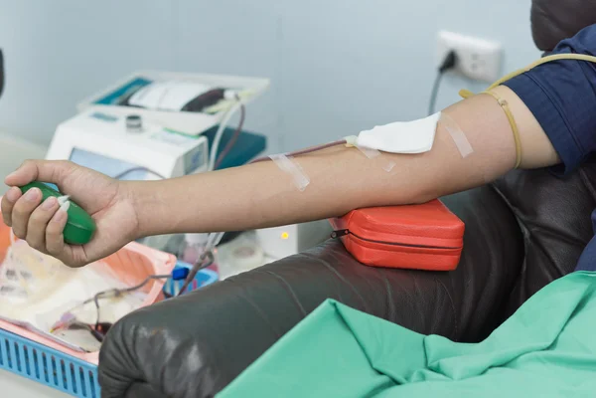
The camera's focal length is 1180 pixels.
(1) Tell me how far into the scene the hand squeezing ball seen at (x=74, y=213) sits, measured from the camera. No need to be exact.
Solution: 1.2 metres
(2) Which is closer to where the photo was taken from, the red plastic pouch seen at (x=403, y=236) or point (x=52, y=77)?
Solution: The red plastic pouch seen at (x=403, y=236)
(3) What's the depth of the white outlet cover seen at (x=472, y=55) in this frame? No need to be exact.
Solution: 1.8 metres
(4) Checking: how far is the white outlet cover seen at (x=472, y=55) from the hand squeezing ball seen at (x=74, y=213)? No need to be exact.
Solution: 0.8 metres
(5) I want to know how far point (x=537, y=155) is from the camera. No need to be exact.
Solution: 1.3 metres
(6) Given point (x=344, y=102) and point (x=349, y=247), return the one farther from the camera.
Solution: Point (x=344, y=102)
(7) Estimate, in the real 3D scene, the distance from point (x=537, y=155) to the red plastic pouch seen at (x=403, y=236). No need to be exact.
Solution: 0.2 metres
